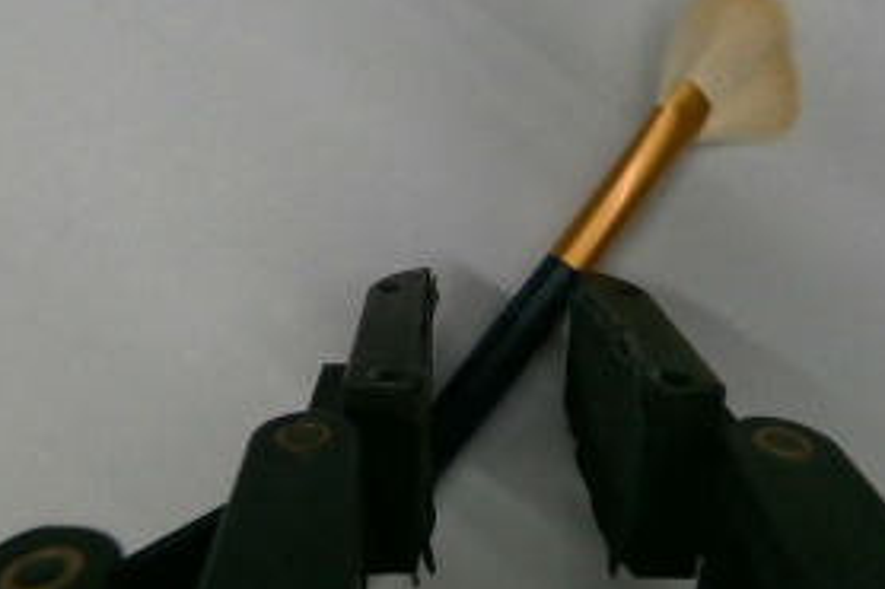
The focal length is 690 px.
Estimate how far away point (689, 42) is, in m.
0.116
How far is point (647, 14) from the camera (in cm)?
11.8
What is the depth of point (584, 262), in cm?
11.0
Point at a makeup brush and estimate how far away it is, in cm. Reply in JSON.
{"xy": [730, 81], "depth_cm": 11.3}
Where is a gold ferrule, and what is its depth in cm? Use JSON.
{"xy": [670, 132], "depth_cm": 11.3}
